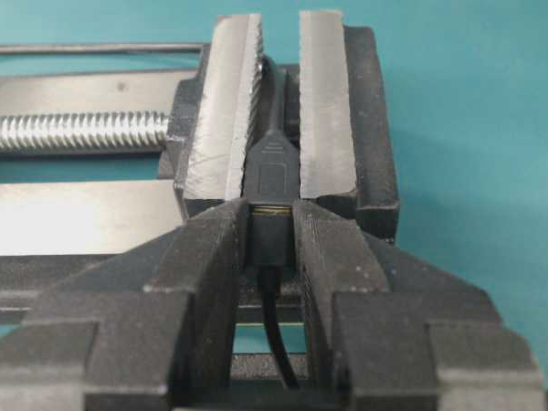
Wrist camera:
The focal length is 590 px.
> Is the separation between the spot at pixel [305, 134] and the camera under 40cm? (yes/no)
yes
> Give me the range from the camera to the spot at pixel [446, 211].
25.5cm
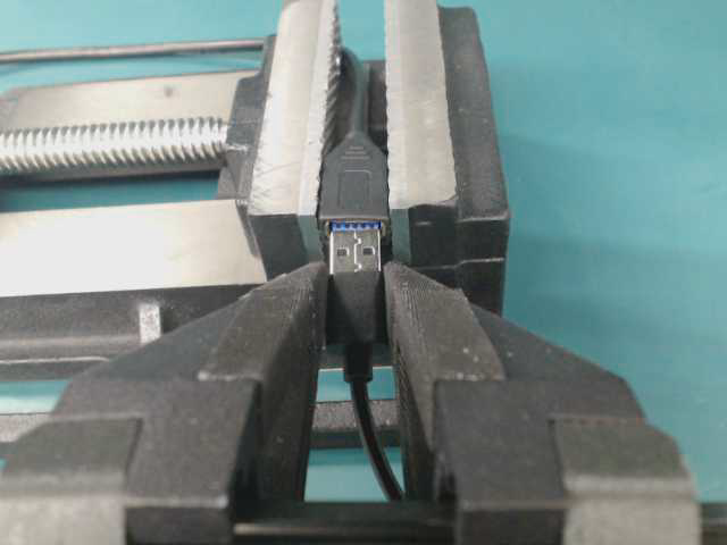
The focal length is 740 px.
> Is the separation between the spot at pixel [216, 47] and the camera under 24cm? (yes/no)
no
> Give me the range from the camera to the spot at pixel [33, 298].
22.5cm
